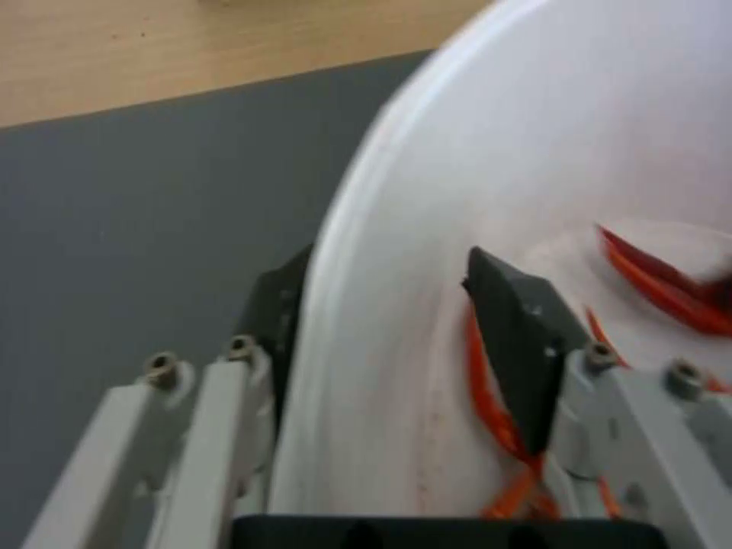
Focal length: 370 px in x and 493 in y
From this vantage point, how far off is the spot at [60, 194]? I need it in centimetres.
It's roughly 23.7 centimetres from the lens.
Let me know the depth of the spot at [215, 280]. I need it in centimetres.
It's roughly 20.6 centimetres from the lens.
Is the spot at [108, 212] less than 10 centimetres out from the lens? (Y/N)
N
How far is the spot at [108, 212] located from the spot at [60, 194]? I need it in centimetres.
Somewhere around 3.9 centimetres.
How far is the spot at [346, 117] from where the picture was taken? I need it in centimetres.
Maybe 28.1 centimetres.
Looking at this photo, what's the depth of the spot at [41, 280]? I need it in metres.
About 0.204 metres from the camera.
